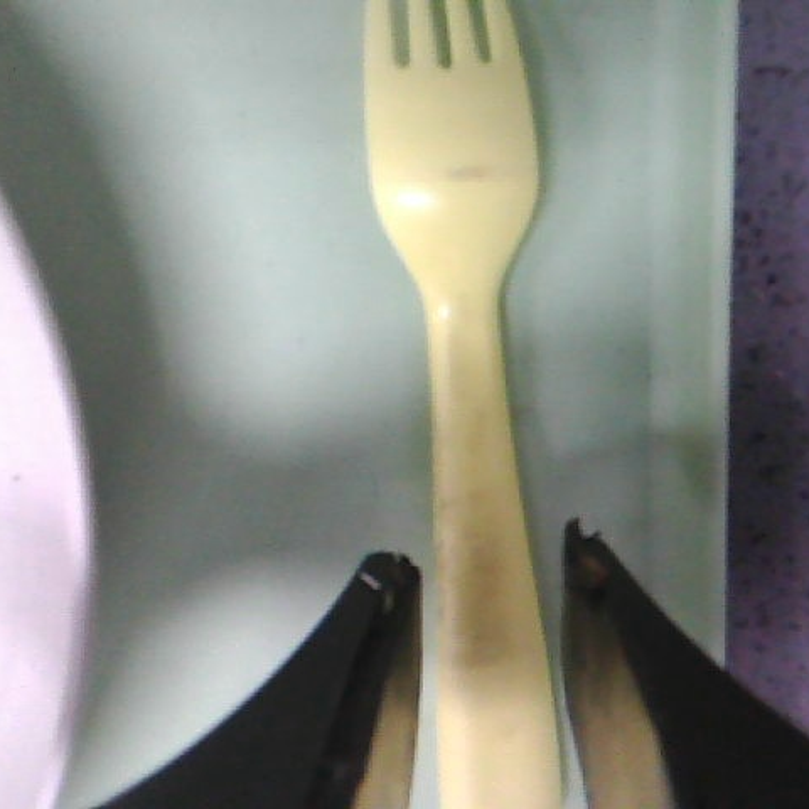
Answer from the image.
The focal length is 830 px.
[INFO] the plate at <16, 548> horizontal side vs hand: Left
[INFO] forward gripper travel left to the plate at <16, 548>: 0.6 centimetres
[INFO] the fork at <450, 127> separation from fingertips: 7.3 centimetres
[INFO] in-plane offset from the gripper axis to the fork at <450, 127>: Left by 0.7 centimetres / up by 6.3 centimetres
